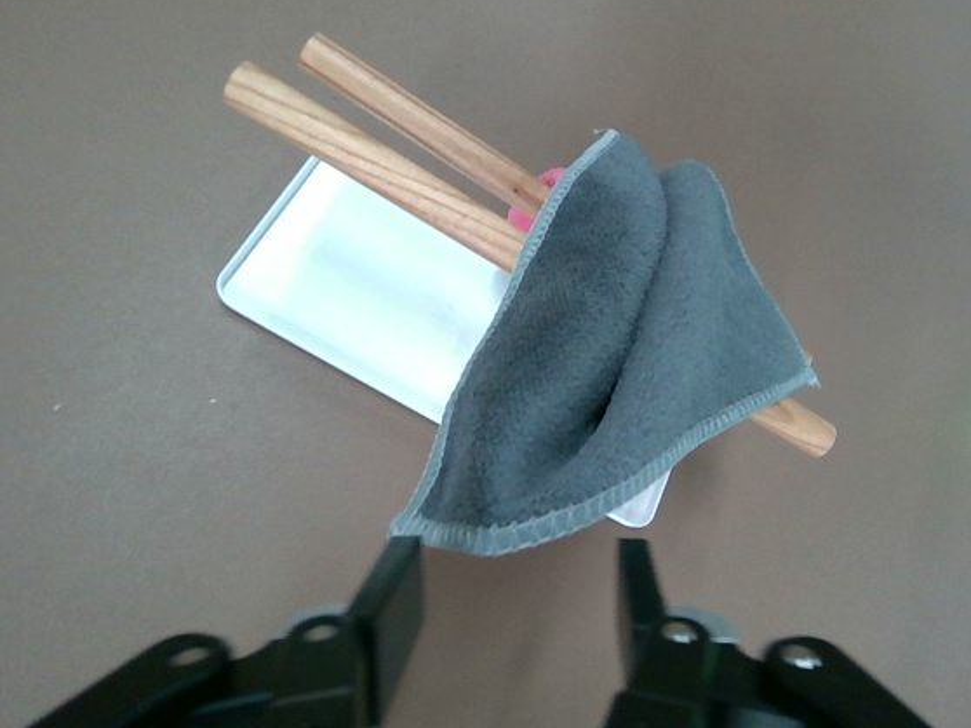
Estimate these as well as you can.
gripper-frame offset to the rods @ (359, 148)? left: 53 mm / up: 110 mm / forward: 55 mm
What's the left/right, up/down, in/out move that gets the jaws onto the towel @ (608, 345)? right: 23 mm / up: 51 mm / forward: 35 mm
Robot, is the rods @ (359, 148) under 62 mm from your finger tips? no
